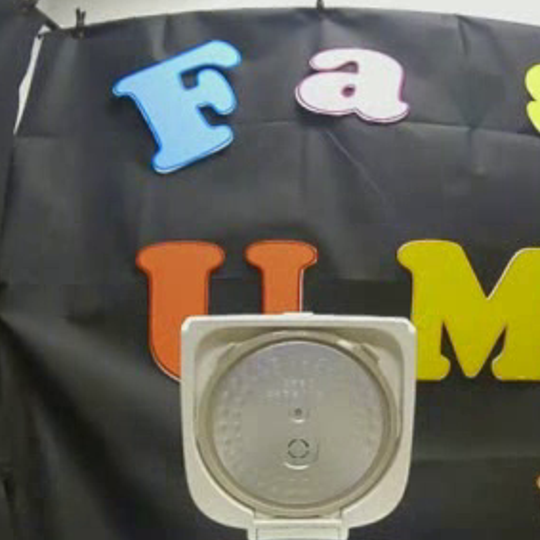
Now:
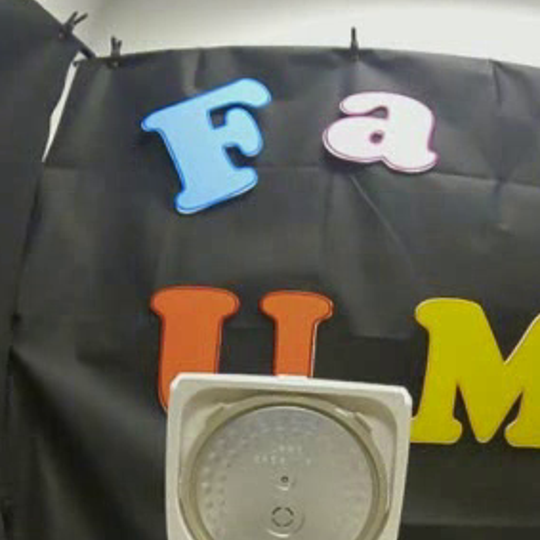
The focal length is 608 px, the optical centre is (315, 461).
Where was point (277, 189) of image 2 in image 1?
[253, 145]
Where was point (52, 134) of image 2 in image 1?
[23, 105]
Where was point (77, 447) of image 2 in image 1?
[73, 409]
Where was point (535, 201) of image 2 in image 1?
[507, 145]
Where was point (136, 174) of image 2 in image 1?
[111, 138]
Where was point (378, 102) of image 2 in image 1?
[348, 57]
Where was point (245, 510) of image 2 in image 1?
[261, 445]
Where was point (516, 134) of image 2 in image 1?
[484, 83]
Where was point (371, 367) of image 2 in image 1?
[362, 306]
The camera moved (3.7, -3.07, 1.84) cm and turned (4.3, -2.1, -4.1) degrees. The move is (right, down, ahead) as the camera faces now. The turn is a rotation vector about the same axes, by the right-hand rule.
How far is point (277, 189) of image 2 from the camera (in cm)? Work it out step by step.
In image 1: (253, 145)
Lens distortion: too large to triangulate
Depth ~ 107.8 cm
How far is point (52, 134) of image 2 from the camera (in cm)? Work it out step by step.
In image 1: (23, 105)
Lens distortion: too large to triangulate
Depth ~ 104.1 cm
